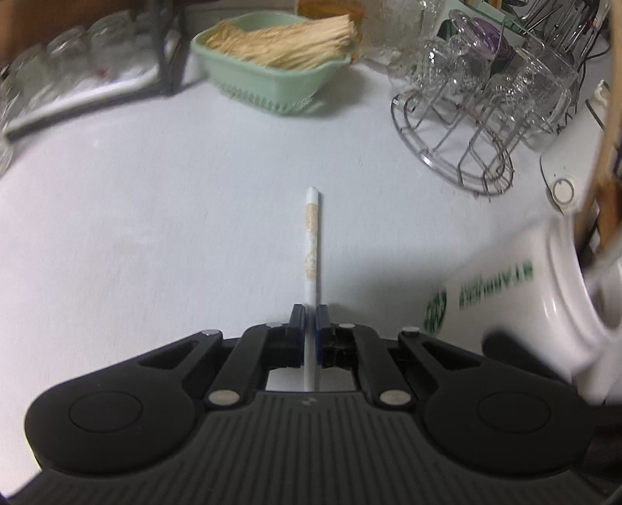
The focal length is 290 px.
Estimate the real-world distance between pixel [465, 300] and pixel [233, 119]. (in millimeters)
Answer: 245 millimeters
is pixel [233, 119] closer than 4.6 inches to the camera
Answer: no
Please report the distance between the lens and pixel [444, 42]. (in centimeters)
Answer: 21.4 centimeters
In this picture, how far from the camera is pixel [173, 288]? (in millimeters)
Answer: 178 millimeters
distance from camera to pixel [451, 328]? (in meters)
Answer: 0.146 meters
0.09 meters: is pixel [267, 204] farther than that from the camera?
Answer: yes
